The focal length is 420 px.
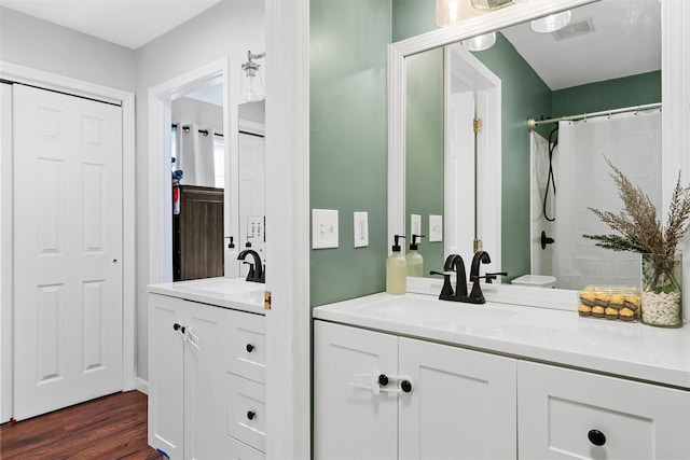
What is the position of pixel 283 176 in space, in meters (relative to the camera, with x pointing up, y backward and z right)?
(0.16, -1.25, -0.18)

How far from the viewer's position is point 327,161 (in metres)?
1.34

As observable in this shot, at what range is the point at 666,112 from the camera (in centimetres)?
112

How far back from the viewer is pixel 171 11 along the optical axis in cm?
258

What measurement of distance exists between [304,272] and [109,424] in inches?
82.2

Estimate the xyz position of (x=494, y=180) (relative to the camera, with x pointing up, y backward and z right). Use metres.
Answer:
(0.18, -1.53, 0.54)

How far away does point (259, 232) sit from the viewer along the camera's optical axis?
2.42 meters

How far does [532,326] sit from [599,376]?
264mm

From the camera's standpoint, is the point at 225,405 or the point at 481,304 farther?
the point at 225,405

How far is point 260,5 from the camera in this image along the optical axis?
7.49 ft

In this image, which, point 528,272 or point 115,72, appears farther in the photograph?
point 115,72

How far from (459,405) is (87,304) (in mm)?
2753

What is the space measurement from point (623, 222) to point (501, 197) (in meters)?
0.42

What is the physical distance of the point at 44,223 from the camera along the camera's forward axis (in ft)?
8.77

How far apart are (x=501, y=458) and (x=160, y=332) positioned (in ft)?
5.24

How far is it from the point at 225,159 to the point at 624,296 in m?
2.05

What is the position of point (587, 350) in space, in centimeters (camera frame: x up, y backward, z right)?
(-24, -85, 49)

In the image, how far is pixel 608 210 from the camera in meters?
1.25

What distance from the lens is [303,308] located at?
1.26 metres

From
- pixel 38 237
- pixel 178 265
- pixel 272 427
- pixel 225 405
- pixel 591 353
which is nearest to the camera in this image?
pixel 591 353

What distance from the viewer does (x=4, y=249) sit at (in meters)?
2.52

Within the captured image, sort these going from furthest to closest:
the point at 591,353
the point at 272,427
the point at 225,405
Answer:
the point at 225,405 → the point at 272,427 → the point at 591,353
